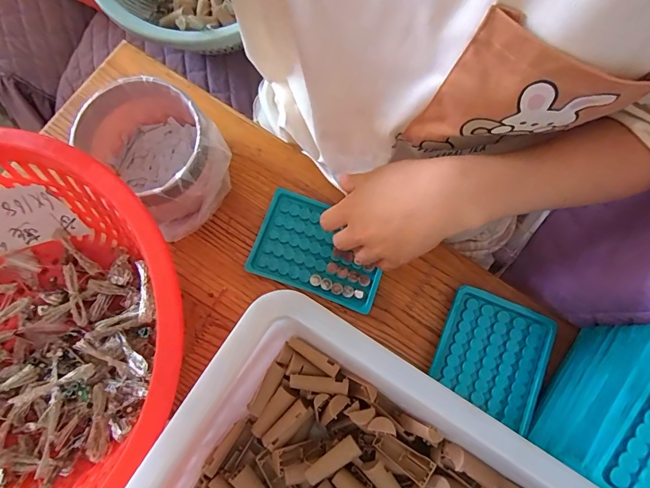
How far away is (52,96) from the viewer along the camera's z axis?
0.64 meters

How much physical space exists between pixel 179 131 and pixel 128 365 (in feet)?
0.77

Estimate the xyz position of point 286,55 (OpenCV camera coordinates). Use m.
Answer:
(-0.037, -0.179, 0.376)

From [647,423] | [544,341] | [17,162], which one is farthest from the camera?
[544,341]

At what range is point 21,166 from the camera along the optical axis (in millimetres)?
320

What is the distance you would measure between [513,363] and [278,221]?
26.7cm

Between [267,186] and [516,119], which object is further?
[267,186]

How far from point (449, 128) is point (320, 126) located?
4.92 inches

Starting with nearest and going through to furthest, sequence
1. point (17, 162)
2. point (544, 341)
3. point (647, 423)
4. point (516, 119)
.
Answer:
point (516, 119) → point (647, 423) → point (17, 162) → point (544, 341)

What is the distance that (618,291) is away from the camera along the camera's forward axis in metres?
0.33

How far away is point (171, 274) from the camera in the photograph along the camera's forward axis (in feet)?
0.94

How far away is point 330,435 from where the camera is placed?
0.35 m

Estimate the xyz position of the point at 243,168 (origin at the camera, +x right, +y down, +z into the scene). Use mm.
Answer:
(-89, -82, 424)

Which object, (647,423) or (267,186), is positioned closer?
(647,423)

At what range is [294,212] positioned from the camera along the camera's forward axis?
0.41 metres

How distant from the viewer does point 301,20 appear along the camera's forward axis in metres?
0.26

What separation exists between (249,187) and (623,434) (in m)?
0.37

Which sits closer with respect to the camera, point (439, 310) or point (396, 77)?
point (396, 77)

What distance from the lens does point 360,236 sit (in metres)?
0.31

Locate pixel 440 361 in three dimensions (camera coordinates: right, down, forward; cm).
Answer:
(11.0, 11.2, 37.3)

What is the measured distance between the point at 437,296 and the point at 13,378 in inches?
15.81

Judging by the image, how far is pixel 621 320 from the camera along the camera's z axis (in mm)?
345

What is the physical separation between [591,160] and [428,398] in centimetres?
20.6
